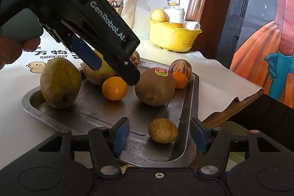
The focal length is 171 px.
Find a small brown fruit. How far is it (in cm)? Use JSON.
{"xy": [162, 130], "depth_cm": 16.0}
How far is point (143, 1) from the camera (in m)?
0.631
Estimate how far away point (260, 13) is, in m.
0.669
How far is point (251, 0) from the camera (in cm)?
68.5
